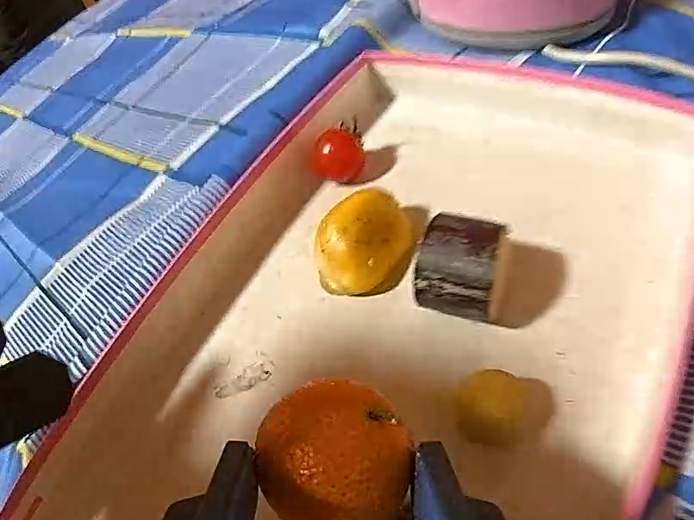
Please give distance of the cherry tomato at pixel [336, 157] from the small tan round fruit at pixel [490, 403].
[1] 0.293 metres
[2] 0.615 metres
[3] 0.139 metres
[3]
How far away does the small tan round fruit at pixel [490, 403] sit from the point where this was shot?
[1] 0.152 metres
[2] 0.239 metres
[1]
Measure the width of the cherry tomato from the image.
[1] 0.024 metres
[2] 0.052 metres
[1]
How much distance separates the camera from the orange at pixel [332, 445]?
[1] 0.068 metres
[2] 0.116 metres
[2]
